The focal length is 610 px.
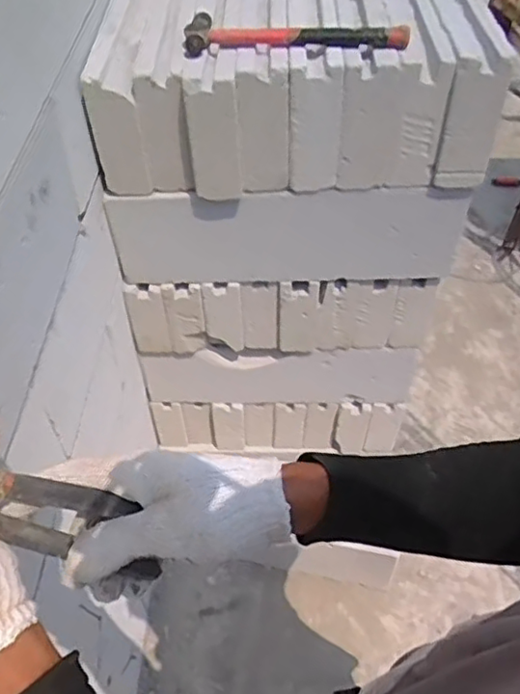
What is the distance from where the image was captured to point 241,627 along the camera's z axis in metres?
1.490

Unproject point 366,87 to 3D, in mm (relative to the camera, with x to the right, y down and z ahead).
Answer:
(143, -352, 830)

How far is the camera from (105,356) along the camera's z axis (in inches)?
40.08

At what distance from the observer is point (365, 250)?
1058 mm

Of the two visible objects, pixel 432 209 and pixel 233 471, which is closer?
pixel 233 471

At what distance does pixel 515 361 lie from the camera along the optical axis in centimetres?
196.9

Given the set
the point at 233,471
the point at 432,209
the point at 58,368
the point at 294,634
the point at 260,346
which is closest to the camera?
the point at 233,471

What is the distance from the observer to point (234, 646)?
1.461m

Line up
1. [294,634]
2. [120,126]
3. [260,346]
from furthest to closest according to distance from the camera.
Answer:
[294,634]
[260,346]
[120,126]

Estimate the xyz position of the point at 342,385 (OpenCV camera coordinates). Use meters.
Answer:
(0.182, 0.084, 1.358)

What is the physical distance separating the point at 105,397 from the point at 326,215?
480 mm

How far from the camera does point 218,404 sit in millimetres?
1425

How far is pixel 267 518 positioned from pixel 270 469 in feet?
0.099

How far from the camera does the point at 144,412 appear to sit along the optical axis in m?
1.435

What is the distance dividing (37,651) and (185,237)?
2.611ft

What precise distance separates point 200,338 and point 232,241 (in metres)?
0.259

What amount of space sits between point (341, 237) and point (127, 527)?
0.754 metres

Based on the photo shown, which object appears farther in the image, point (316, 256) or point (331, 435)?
point (331, 435)

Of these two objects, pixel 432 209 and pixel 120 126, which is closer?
pixel 120 126

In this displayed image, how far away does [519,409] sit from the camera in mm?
1751

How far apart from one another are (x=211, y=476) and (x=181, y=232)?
719 mm

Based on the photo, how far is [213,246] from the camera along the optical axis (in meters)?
1.059

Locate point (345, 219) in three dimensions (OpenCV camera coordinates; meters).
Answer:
(0.139, -0.209, 1.003)
